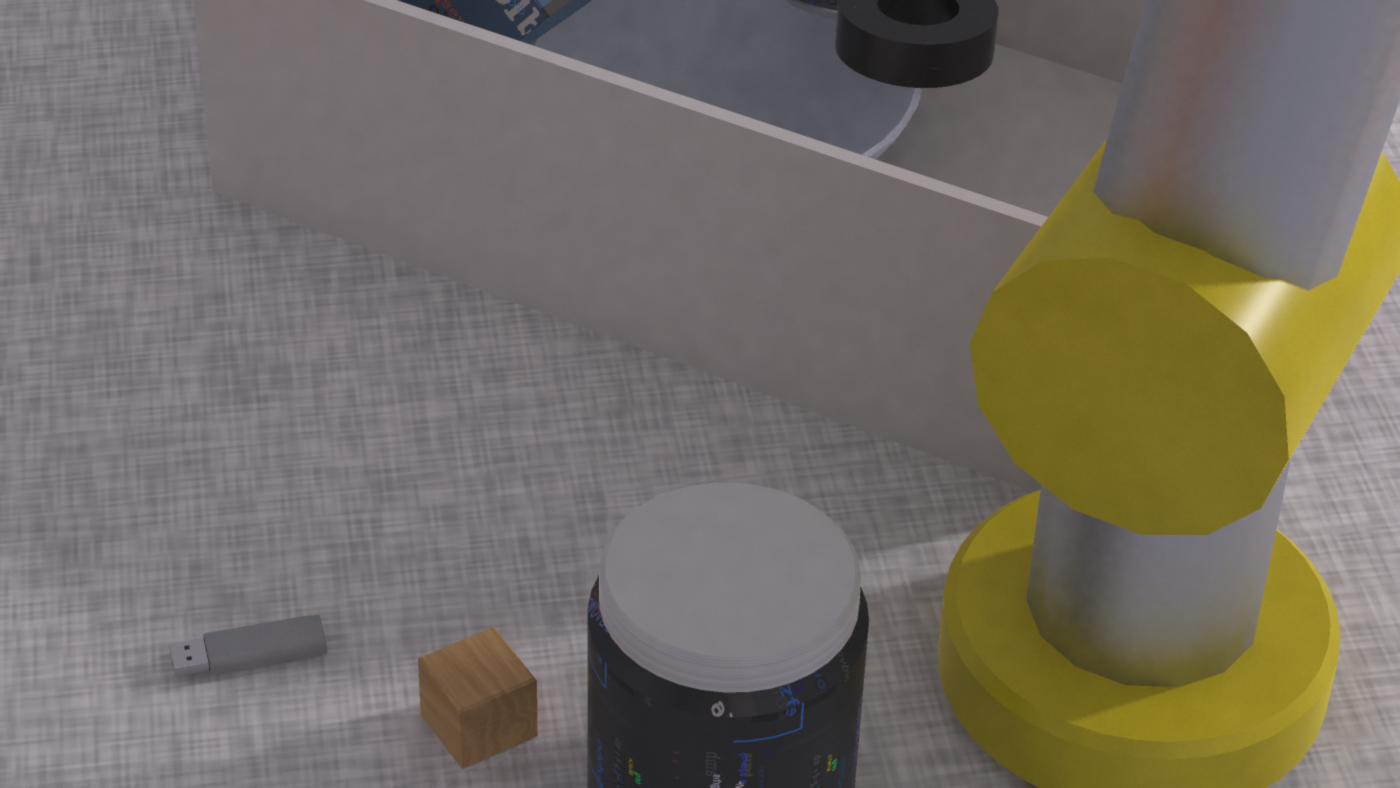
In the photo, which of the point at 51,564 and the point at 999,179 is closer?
the point at 51,564

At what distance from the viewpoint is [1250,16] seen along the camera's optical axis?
0.835 metres

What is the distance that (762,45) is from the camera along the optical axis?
130.9 cm

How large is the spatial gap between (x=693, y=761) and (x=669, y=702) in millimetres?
24

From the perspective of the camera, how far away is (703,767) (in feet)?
3.061

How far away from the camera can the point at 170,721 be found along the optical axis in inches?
40.73

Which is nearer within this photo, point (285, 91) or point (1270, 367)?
point (1270, 367)

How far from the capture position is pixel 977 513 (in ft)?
3.679

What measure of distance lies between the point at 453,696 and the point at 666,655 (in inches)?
4.73

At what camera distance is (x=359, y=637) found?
1.066 metres

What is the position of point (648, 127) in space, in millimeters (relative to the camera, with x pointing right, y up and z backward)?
(-19, 97, -1117)

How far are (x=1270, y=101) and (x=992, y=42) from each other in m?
0.347

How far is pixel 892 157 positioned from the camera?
1.279 meters

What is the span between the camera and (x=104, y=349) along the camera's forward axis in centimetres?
117.8

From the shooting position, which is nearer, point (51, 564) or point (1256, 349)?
point (1256, 349)

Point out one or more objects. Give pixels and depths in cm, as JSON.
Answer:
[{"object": "USB stick", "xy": [250, 646], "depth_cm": 105.0}]

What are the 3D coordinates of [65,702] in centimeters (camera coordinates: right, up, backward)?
(-21.4, -10.4, -104.0)

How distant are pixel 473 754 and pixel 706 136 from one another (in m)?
0.242
